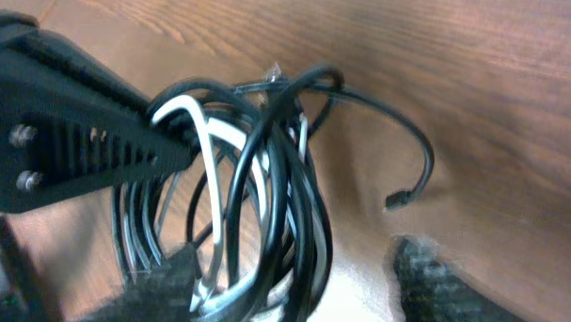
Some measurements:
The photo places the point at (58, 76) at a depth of 126 millimetres.
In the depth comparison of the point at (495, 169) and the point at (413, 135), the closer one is the point at (495, 169).
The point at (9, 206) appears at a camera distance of 119 millimetres.
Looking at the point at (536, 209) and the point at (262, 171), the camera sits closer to the point at (262, 171).
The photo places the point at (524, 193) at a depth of 205 millimetres.
